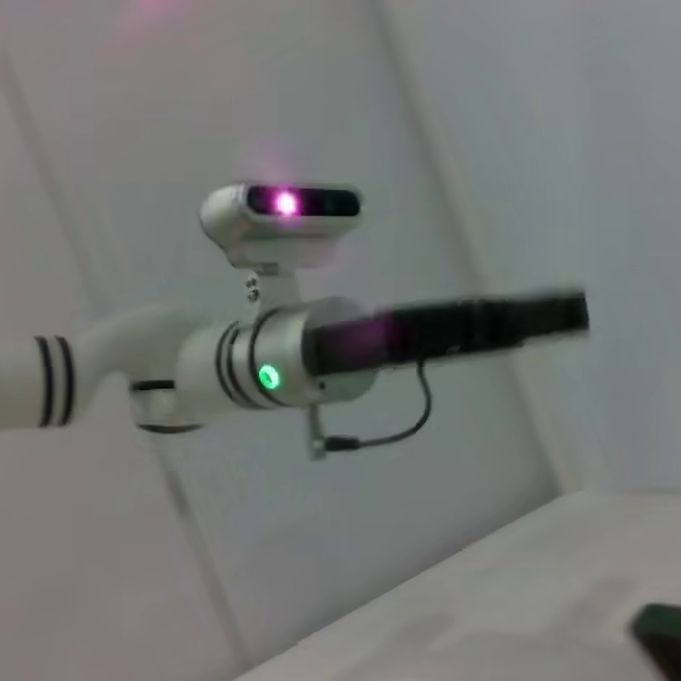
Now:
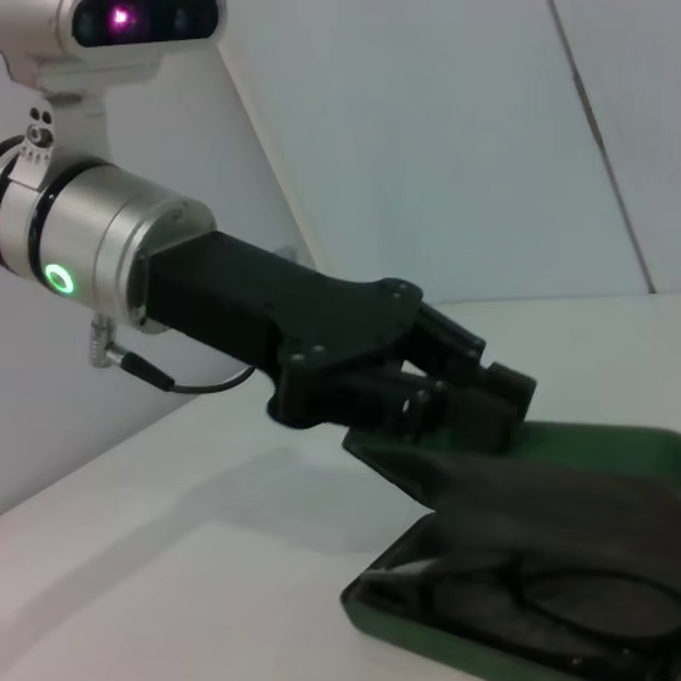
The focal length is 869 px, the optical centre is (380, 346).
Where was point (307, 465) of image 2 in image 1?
[573, 638]
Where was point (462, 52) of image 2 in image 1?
out of view
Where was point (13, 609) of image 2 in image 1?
out of view
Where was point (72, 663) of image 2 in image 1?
out of view
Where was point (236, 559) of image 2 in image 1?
out of view
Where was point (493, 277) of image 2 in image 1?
out of view
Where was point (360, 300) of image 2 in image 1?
moved
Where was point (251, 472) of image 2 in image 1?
[517, 637]
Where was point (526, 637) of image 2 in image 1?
out of view
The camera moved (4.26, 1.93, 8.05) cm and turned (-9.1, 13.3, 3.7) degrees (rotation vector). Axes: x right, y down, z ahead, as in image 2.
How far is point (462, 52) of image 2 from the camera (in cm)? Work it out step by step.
Match in image 1: out of view, so can't triangulate
Depth by eye: about 61.0 cm
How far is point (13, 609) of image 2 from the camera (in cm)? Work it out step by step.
Match in image 1: out of view, so can't triangulate
Depth by eye: about 52.7 cm
